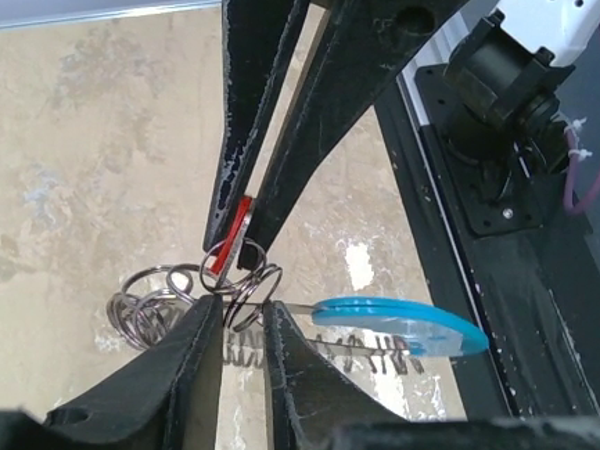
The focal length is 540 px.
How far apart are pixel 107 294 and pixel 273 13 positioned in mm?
411

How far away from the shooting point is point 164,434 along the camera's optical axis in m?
0.067

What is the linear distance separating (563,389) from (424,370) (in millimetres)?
111

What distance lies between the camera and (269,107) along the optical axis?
0.388ft

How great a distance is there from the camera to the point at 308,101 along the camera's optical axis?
115 mm

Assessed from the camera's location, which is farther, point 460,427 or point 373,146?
point 373,146

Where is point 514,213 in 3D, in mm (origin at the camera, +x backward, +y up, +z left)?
(-510, 10, -199)

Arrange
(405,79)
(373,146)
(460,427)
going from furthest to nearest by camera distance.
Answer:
1. (405,79)
2. (373,146)
3. (460,427)

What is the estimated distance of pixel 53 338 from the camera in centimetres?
44.7

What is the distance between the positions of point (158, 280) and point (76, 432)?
427 millimetres

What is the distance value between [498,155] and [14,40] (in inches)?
21.00

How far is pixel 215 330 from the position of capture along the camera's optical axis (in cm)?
12.1

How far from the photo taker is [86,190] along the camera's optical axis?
51.0cm

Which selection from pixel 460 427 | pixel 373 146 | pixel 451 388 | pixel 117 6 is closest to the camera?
pixel 460 427

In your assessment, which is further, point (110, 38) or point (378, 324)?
point (110, 38)

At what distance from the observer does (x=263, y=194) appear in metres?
0.133

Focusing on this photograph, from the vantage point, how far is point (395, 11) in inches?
3.91

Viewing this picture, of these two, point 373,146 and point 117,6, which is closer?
point 373,146

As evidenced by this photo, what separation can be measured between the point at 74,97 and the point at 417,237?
0.381 meters

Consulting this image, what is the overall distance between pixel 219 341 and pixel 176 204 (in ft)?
1.305

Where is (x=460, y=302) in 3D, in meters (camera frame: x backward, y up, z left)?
(-0.483, -0.068, -0.141)

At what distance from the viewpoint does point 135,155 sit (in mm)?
529

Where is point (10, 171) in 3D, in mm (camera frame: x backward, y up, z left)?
(-515, 53, 285)
